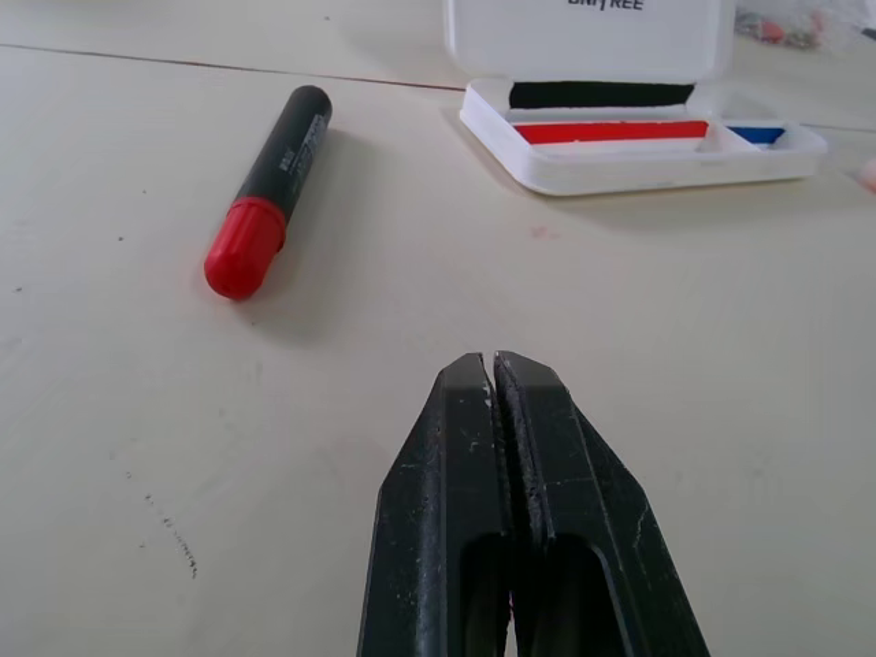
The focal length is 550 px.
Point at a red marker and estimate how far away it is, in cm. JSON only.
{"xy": [266, 190], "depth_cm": 17.0}
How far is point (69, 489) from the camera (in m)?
0.109
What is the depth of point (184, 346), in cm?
14.0
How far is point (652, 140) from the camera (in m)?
0.279
